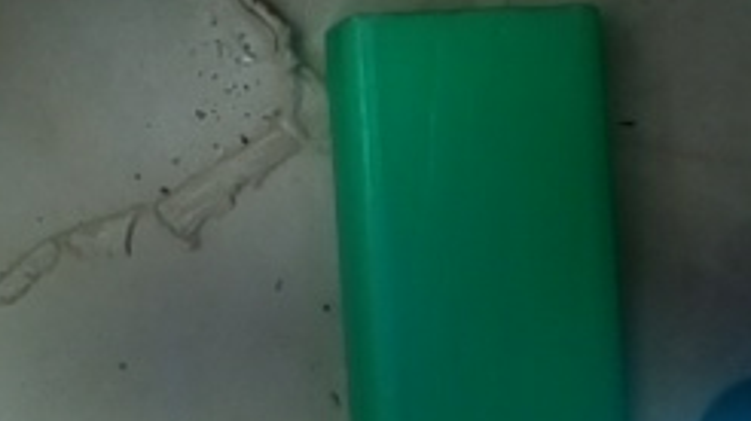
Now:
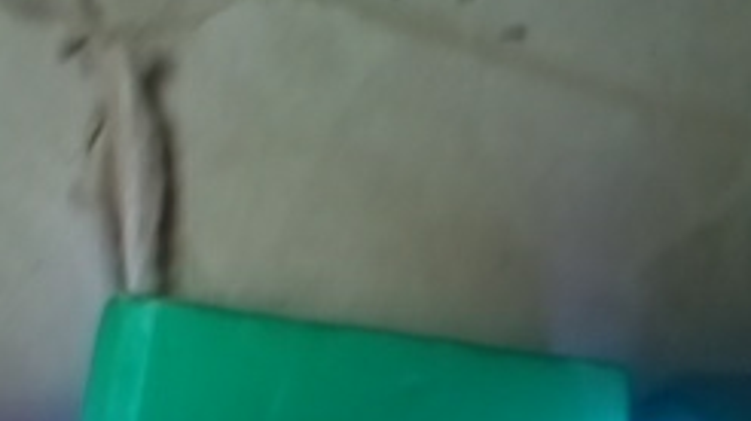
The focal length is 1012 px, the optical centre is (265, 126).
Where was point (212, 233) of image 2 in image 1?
hidden
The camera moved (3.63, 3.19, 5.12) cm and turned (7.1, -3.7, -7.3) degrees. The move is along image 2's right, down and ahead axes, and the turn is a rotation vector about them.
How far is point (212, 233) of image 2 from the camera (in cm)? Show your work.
In image 1: hidden, so can't triangulate
Depth ≈ 8.2 cm
